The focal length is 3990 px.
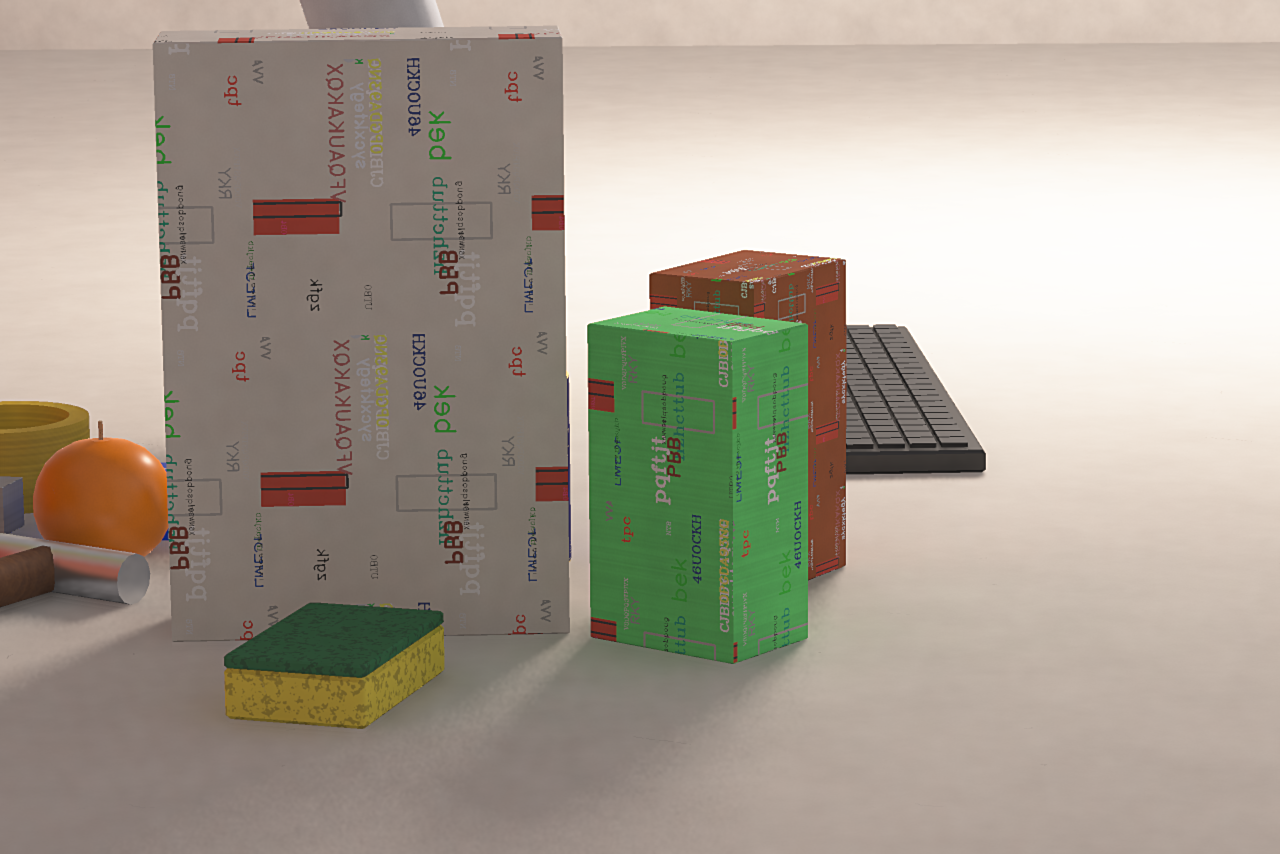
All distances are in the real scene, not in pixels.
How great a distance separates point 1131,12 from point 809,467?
9.158 feet

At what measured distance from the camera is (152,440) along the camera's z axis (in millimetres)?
2507

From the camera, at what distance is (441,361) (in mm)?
1986

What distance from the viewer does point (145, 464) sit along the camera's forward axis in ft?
7.054

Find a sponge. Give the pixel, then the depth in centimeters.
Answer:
(334, 665), 184.2 centimeters

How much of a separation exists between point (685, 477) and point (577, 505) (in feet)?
1.190

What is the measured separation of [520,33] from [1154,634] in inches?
17.22

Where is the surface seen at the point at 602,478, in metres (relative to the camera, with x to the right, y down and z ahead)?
(-0.019, 0.026, 1.987)

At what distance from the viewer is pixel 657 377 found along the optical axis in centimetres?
195.5

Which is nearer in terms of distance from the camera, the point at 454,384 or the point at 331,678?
the point at 331,678

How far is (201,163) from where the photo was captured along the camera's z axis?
6.431 ft

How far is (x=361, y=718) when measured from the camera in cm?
184.3

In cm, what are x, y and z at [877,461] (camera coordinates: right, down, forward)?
(14.2, 2.1, 238.5)

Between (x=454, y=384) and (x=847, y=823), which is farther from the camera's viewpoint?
(x=454, y=384)

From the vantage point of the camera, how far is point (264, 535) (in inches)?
78.68

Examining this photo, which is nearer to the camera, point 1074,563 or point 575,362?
point 1074,563

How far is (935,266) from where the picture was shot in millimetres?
3158

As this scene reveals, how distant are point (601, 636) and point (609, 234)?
1.361m
